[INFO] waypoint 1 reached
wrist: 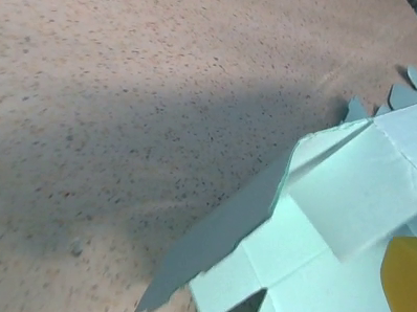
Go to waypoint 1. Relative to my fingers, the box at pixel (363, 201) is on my right.
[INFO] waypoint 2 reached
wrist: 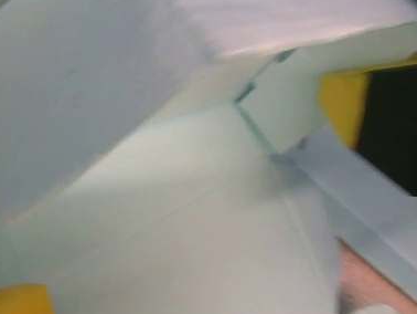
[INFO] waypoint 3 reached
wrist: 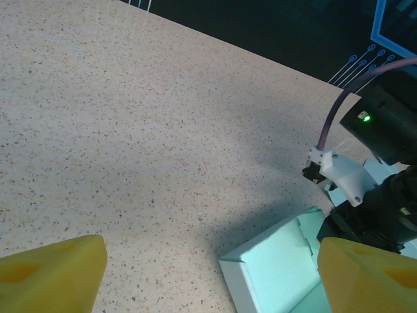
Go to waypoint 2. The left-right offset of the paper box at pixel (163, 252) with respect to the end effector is 1.5 in to the left.
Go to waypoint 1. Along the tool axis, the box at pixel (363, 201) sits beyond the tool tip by 2.2 in.
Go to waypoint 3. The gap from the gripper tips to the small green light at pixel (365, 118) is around 7.7 in.
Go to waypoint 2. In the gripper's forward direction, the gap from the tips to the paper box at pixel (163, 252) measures 3.3 in.
